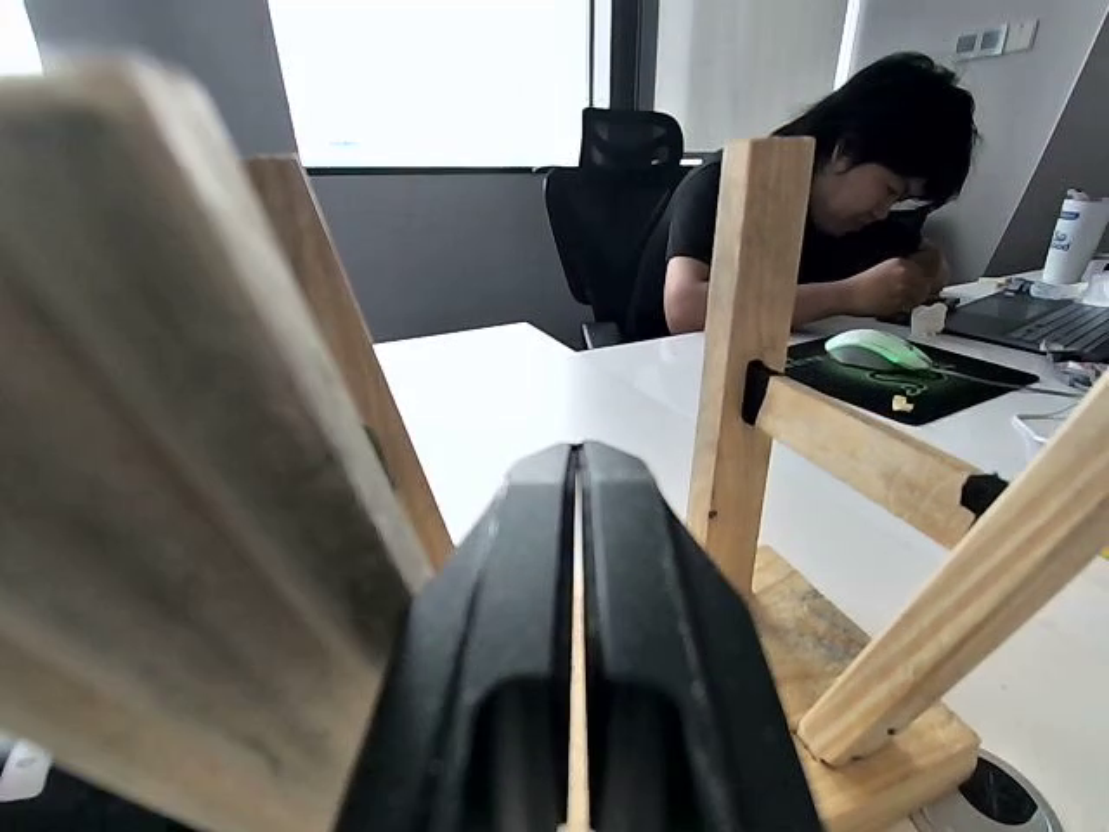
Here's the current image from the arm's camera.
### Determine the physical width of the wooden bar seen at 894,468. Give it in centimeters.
2.3 centimeters.

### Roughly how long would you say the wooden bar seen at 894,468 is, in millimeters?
80 millimeters.

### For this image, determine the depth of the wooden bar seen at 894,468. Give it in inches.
6.5 inches.

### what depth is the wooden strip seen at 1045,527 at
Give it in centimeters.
11.6 centimeters.

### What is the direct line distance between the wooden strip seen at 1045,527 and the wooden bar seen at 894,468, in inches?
2.0 inches.

